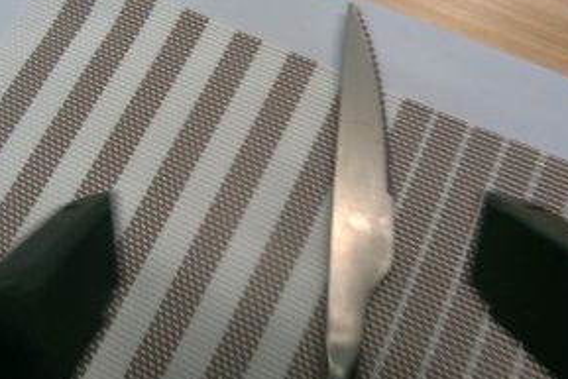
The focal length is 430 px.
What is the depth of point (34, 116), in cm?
15.8
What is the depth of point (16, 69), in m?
0.163
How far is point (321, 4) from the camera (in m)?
0.169
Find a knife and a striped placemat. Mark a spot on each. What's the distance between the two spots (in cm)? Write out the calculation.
Knife: at (364, 207), depth ≈ 14.6 cm
Striped placemat: at (132, 101), depth ≈ 16.0 cm
Gap across the image ≈ 9.2 cm
Depth gap = 16.0 - 14.6 = 1.4 cm
Straight-line distance = √(gap across the image² + depth gap²) = √(9.2² + 1.4²) = 9.3 cm
